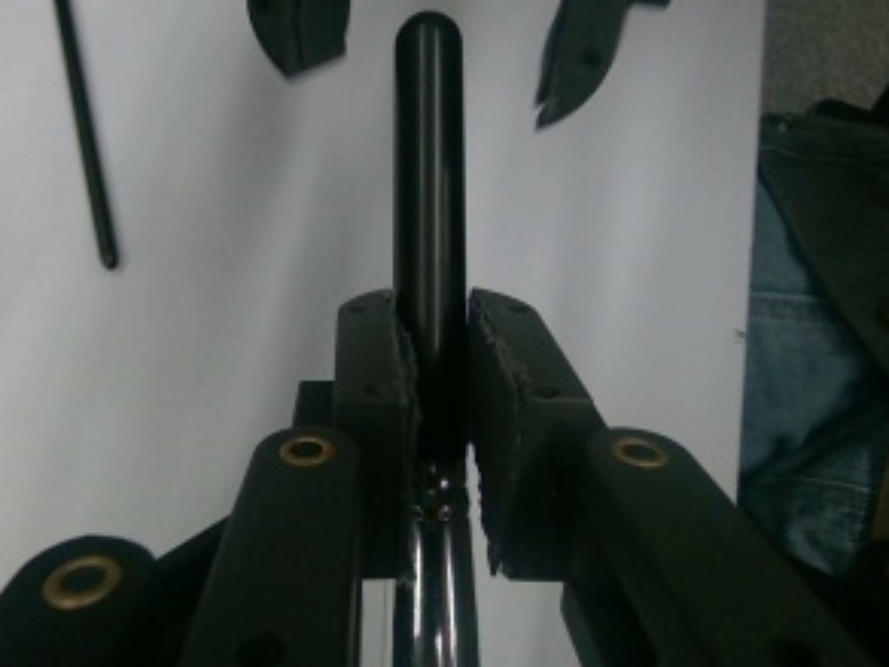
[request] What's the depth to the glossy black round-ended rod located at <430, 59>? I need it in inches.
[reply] Roughly 4 in.
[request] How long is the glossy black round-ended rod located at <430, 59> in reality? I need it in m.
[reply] Estimated 0.06 m.
